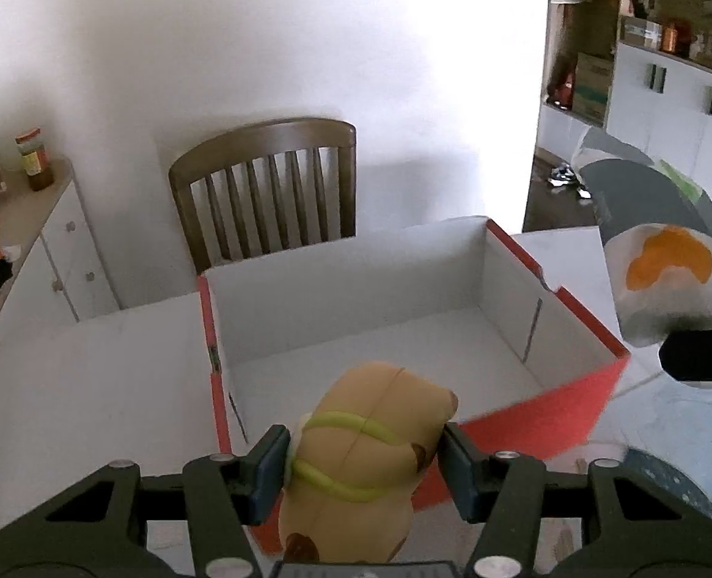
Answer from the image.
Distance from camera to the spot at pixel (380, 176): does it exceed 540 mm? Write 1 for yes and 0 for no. 1
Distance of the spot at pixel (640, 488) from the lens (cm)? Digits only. 7.0
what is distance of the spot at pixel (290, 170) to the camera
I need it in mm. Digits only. 1101
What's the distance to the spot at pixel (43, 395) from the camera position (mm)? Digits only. 402
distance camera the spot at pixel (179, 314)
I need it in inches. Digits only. 19.7
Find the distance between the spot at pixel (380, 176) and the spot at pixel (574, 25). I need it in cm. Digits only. 236.1
